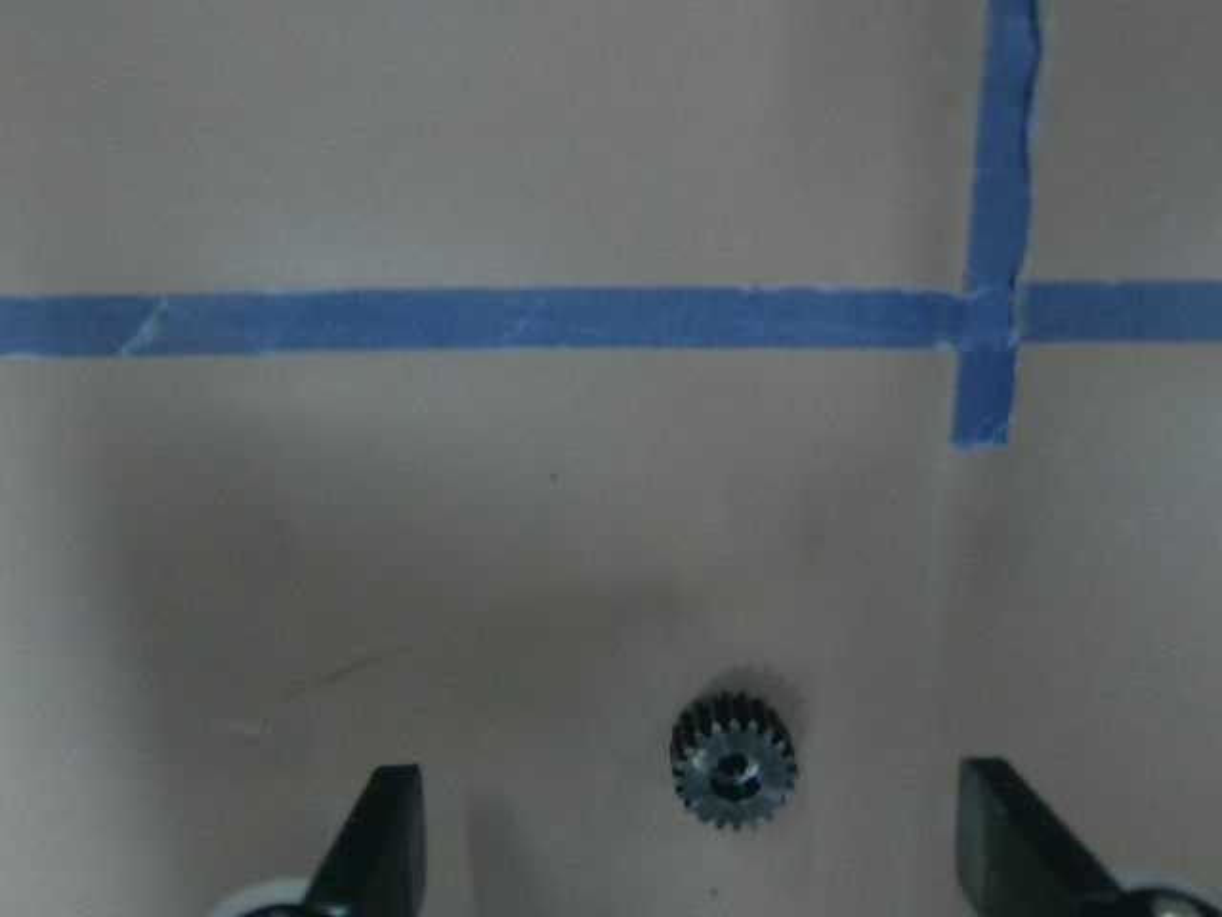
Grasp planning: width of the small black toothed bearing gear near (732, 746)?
around 2.2 cm
